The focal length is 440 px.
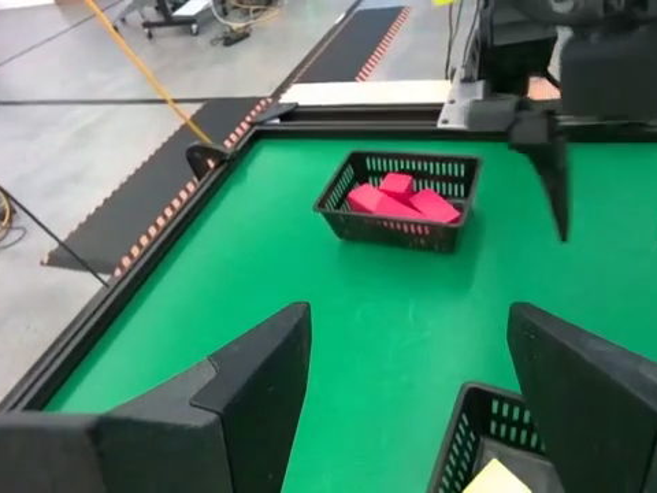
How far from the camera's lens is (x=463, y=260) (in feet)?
1.408

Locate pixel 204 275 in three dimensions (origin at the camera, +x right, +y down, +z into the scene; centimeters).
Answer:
(-13.6, 3.3, 50.6)

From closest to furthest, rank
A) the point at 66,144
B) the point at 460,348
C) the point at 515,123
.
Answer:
the point at 515,123, the point at 460,348, the point at 66,144

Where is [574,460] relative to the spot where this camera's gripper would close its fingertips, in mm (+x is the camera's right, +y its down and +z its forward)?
(23, 18, -34)

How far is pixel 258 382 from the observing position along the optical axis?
0.073 m

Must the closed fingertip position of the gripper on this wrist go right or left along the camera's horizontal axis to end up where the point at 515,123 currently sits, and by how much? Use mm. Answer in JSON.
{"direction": "right", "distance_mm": 97}

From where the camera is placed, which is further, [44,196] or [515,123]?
[44,196]

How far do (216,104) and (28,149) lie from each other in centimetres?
128.4

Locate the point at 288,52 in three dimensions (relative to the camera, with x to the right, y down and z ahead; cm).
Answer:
(-28.8, -141.8, 329.4)

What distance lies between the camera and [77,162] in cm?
277.5

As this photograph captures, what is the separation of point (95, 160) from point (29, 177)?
39.9cm

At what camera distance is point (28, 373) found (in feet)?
5.470

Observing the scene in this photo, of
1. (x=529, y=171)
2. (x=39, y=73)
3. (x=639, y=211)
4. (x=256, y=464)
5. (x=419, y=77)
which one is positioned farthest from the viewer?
(x=39, y=73)

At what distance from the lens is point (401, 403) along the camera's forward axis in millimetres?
343

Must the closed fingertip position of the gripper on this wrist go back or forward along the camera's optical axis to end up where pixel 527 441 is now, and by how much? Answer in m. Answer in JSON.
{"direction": "forward", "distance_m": 0.178}

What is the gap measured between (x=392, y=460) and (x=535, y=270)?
0.216 metres

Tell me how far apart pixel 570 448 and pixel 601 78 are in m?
0.185

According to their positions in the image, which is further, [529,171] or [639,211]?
[529,171]

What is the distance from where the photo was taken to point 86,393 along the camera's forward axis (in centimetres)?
42.8

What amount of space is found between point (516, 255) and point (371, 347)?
0.555 ft

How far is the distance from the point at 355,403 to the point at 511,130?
235 millimetres

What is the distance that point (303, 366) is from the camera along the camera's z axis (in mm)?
98

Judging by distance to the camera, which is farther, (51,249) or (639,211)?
(51,249)

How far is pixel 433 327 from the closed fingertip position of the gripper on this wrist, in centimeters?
29.0

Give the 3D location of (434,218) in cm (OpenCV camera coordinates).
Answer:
(11.1, -2.9, 45.3)

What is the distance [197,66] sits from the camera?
349.2 cm

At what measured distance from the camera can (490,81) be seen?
0.536m
